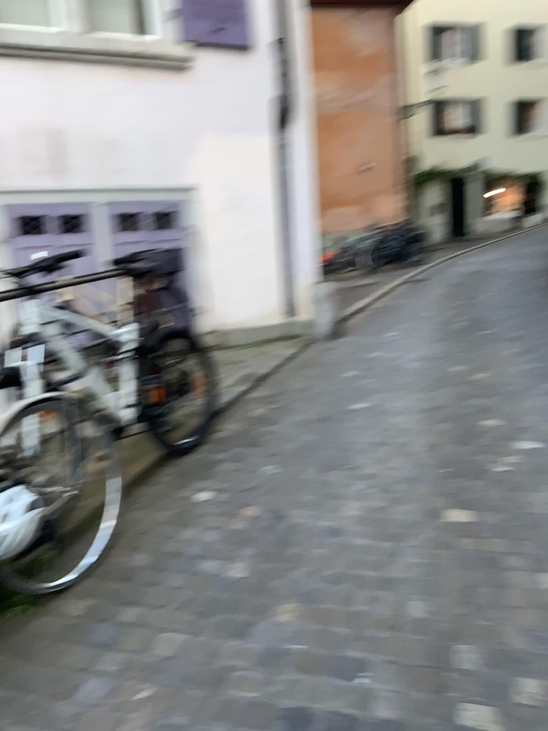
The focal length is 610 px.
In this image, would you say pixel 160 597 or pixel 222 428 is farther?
pixel 222 428

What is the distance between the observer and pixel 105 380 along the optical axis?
283 cm

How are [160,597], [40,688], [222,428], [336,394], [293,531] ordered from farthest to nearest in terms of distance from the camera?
[336,394], [222,428], [293,531], [160,597], [40,688]

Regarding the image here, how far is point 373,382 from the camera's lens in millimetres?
4664

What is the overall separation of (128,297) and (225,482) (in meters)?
1.08

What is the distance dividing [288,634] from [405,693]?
0.42 metres

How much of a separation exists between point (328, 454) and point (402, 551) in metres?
1.05

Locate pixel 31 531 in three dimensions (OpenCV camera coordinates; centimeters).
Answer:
(-86, 62, 217)

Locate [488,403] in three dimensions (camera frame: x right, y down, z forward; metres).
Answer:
(1.42, 0.30, 4.02)

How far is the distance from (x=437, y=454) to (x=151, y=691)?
6.64ft

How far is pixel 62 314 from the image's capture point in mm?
2605

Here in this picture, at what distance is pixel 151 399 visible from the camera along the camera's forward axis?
3.04m

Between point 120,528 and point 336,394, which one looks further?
point 336,394

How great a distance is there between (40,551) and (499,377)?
343cm

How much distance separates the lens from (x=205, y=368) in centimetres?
364

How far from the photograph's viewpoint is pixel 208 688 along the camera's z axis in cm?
170

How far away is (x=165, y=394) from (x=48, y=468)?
1.06m

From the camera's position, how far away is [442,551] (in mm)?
2320

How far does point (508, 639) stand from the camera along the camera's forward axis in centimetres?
182

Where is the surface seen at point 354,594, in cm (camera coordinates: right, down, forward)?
(28, 81, 210)

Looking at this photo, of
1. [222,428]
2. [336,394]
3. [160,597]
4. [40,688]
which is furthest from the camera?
[336,394]

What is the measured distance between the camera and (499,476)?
9.66 feet

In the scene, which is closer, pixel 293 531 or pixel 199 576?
pixel 199 576
